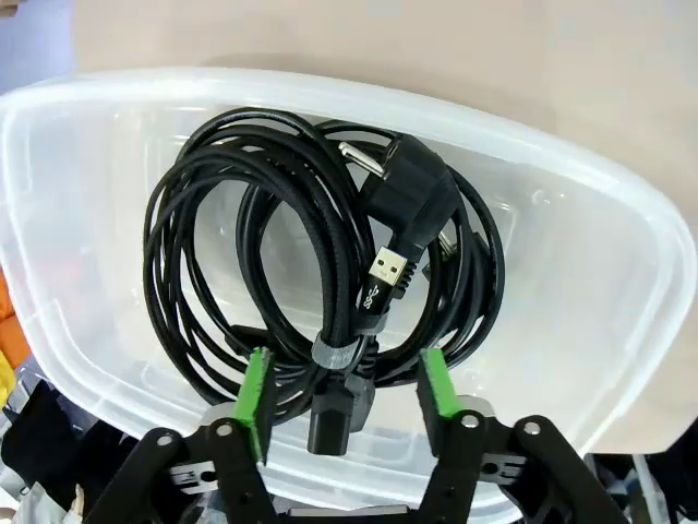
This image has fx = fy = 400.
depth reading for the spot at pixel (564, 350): 26.1 centimetres
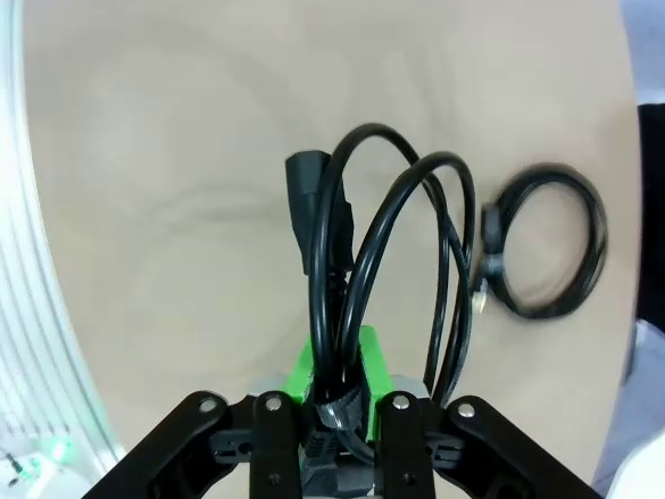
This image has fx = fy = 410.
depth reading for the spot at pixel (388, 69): 30.1 centimetres
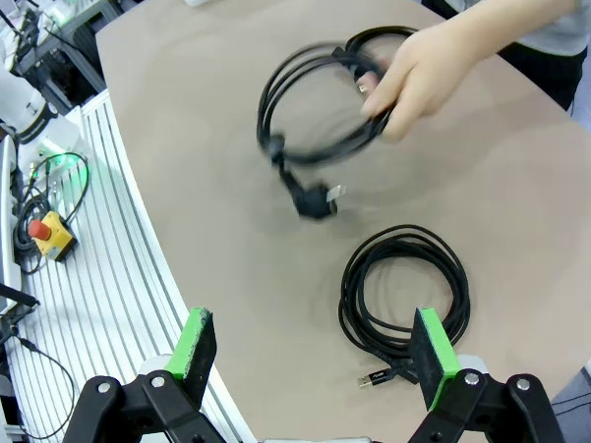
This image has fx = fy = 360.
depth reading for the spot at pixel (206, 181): 47.7 centimetres
